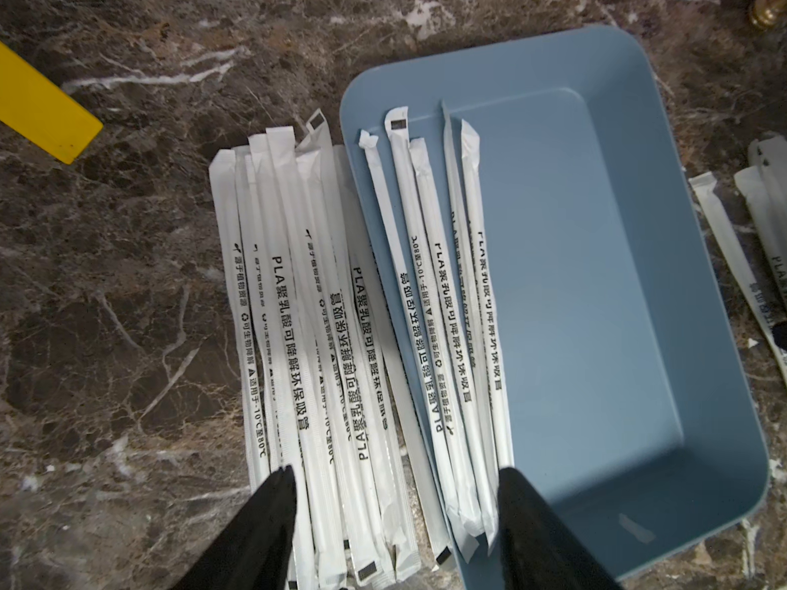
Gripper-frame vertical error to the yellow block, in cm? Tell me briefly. Go 8.8 centimeters up.
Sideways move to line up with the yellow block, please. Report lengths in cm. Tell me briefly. Approximately 17.5 centimeters to the left.
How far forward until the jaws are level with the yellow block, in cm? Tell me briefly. Still 13.6 centimeters.
